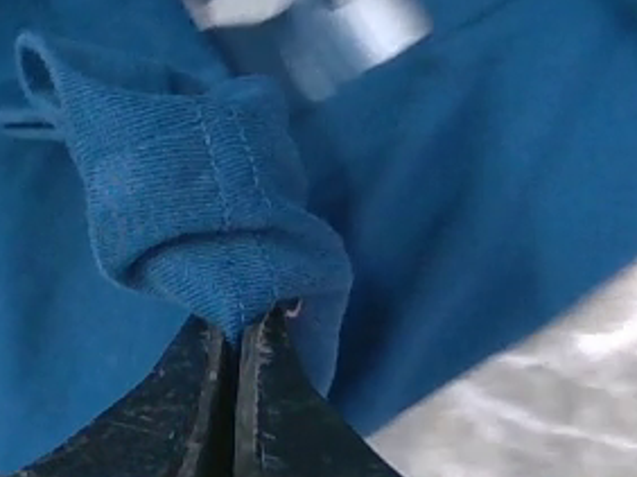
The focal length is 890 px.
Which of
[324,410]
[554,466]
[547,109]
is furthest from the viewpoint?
[554,466]

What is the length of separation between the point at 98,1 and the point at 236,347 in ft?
0.277

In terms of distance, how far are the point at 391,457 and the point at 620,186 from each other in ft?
0.308

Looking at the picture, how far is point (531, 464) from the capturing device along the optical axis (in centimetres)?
23.8

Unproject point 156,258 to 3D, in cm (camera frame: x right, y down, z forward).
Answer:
(-2.3, 0.3, 12.7)

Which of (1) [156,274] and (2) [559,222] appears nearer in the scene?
(1) [156,274]

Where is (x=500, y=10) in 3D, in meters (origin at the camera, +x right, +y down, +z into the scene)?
(0.043, -0.054, 0.210)

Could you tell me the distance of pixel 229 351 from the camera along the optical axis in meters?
0.120

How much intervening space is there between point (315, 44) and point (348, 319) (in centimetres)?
7.0

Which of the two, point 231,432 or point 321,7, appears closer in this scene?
point 231,432

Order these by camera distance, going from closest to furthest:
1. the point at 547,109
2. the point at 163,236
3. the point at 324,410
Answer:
the point at 324,410 → the point at 163,236 → the point at 547,109

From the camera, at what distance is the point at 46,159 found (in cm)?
21.5

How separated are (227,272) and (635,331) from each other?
0.135 m

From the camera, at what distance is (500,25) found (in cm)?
21.1

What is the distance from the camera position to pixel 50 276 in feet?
0.725

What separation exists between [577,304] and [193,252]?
126mm

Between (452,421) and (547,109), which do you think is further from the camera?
(452,421)

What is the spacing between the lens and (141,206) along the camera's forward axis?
0.124 m

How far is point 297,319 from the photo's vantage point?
0.143 meters

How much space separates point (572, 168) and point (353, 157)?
5.2 centimetres

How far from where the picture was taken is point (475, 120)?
216 millimetres

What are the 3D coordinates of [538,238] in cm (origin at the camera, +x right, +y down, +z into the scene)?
(5.3, 0.0, 21.9)

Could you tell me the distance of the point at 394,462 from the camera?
24.5 centimetres
